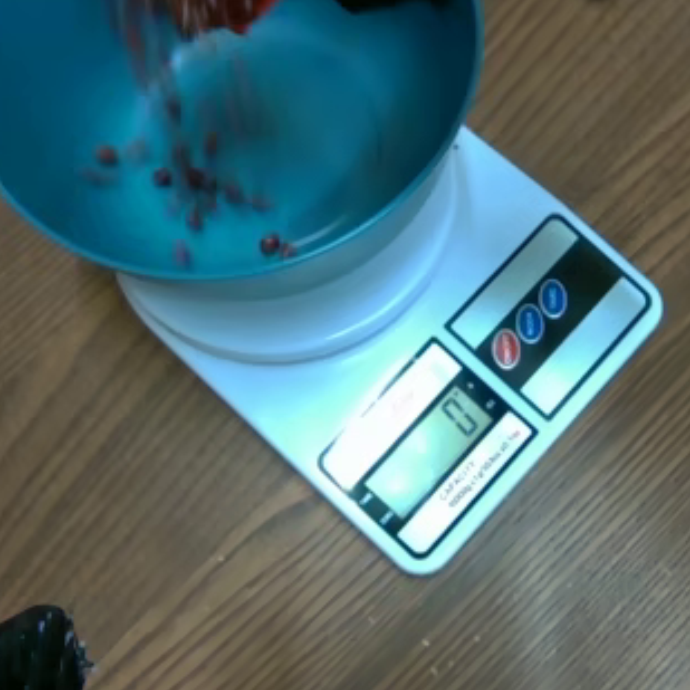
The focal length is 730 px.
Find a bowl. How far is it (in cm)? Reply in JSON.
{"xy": [313, 108], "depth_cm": 29.0}
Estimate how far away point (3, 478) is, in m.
0.297
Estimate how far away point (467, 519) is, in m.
0.275
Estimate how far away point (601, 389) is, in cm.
30.1
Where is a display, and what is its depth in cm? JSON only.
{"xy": [454, 425], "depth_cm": 28.0}
